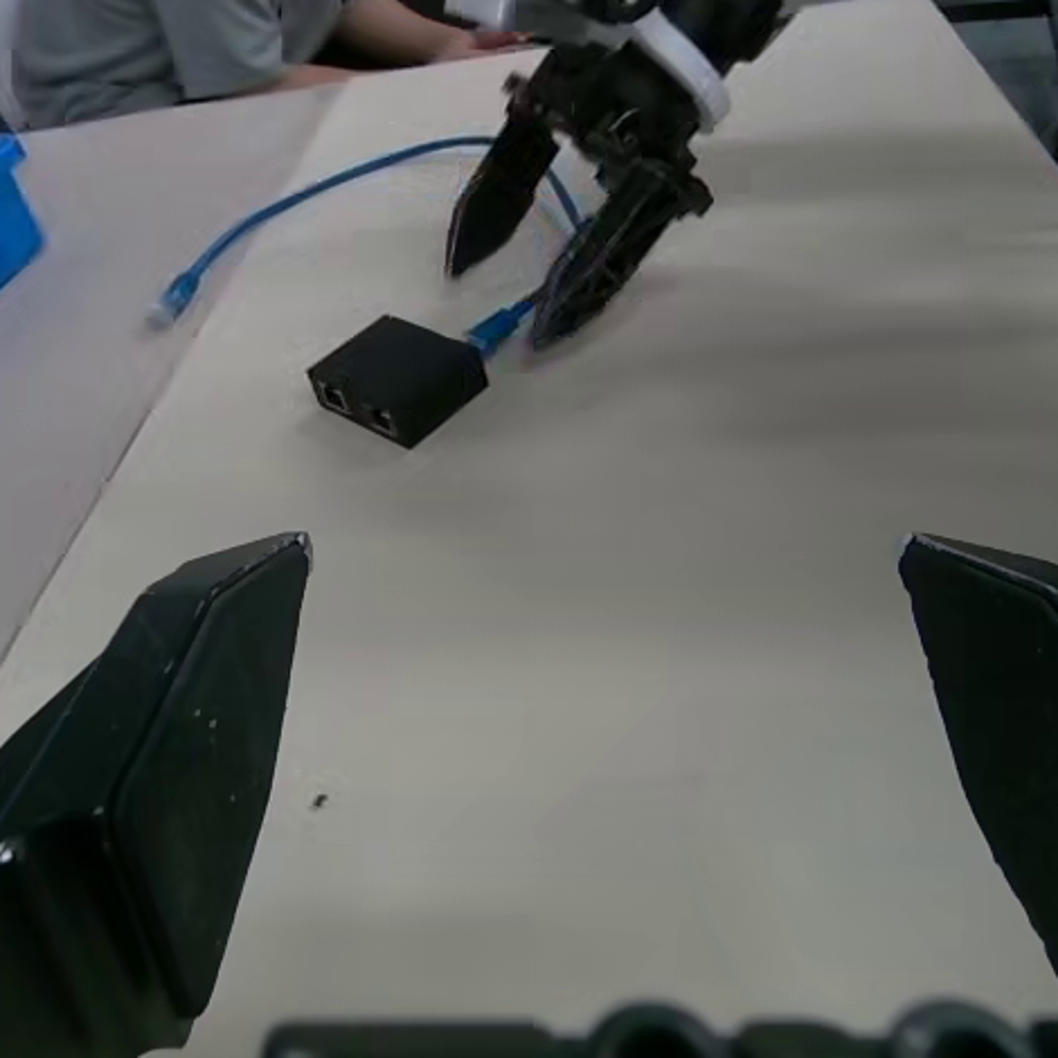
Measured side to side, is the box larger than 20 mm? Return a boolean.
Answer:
true
